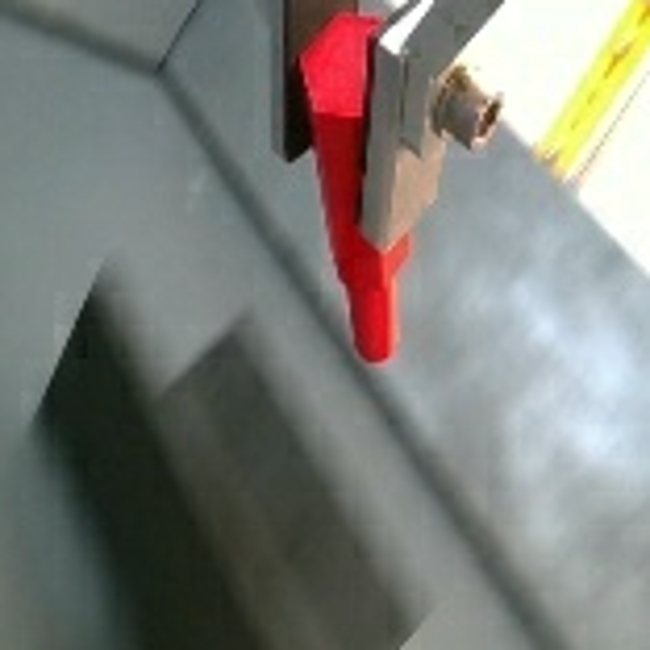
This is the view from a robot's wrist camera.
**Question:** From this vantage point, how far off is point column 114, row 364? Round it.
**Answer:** ~21cm

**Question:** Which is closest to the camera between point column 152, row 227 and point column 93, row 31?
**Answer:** point column 152, row 227

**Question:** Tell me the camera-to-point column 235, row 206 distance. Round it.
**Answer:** ~47cm

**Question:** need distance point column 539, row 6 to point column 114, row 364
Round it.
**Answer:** ~154cm

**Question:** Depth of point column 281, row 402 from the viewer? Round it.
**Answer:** ~27cm

